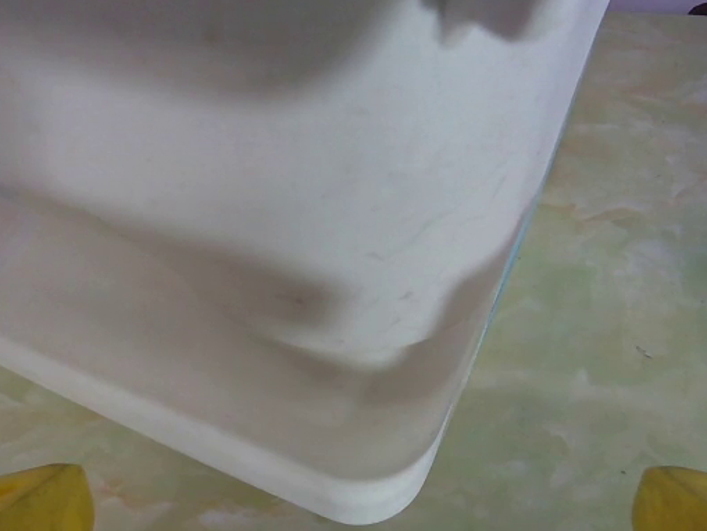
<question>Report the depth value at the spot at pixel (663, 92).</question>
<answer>306 mm.</answer>
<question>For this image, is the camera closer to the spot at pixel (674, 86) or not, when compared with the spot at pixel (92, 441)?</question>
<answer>No.</answer>
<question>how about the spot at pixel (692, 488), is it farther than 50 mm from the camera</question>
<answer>Yes.</answer>
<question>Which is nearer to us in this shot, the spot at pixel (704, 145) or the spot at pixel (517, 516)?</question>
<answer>The spot at pixel (517, 516).</answer>
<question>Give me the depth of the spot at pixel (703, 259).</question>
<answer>217 mm.</answer>
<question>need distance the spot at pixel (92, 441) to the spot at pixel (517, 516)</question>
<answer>135 mm.</answer>
